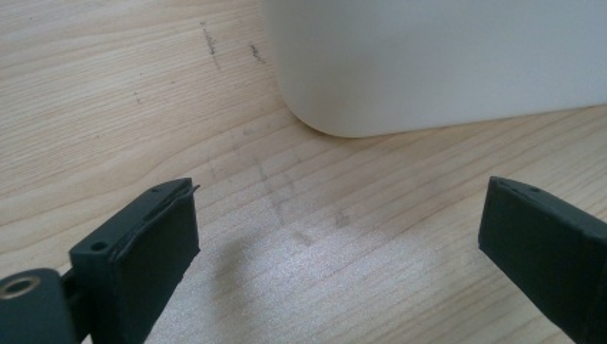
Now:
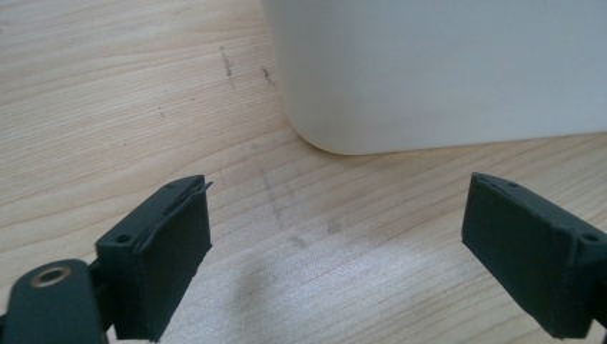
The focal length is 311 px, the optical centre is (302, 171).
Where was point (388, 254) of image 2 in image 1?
[405, 247]
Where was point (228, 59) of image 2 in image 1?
[210, 36]
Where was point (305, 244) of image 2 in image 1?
[311, 240]
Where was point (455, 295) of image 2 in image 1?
[482, 290]
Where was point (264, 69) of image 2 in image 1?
[251, 45]
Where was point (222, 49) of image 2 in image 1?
[203, 25]
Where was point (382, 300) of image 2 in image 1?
[402, 299]
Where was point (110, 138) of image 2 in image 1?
[81, 130]
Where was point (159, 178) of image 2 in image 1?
[139, 173]
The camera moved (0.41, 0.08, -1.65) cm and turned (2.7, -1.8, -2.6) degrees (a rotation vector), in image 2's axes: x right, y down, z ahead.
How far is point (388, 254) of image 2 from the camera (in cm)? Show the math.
In image 1: (405, 247)
Lens distortion: small
Corrected for the turn = (405, 247) rotated by (-2.7, 1.8, 2.6) degrees = (413, 269)
Disparity in x = 413 − 388 = 25 px
Pixels from centre = 413 − 302 = 111 px
Depth = (focal length × move right − pixels from centre × move ahead) / disparity = (311 × 0.41 − 111 × (-1.65)) / 25 = (127.51 − (-183.15)) / 25 = 310.66 / 25 = 12.4 cm
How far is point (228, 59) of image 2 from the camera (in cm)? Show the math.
In image 1: (210, 36)
Lens distortion: small
Corrected for the turn = (210, 36) rotated by (-2.7, 1.8, 2.6) degrees = (228, 50)
Disparity in y = 50 − 59 = -9 px, too small to triangulate
Estimated depth ≈ 19.3 cm
